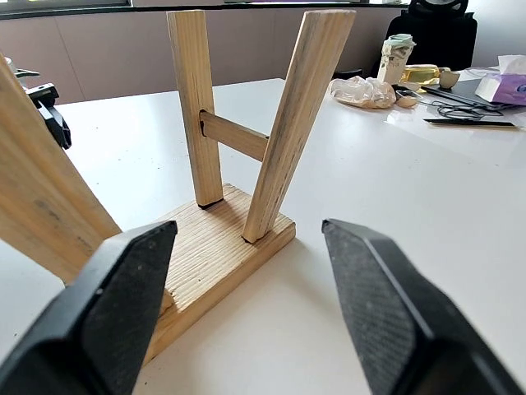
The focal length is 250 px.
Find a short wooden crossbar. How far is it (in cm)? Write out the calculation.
Location: (234, 137)
Opposite edges: (227, 145), (236, 123)
Apparent span = √((236 − 227)² + (145 − 123)²) = 24 px
True span ≈ 2.2 cm
Depth = focal length × true span ÷ apparent span = 250 × 2.2 ÷ 24 = 22.9 cm
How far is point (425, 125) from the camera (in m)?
0.584
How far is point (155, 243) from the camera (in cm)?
8.6
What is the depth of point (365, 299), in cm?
7.1
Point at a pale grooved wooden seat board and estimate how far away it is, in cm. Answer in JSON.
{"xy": [206, 254], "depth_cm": 25.2}
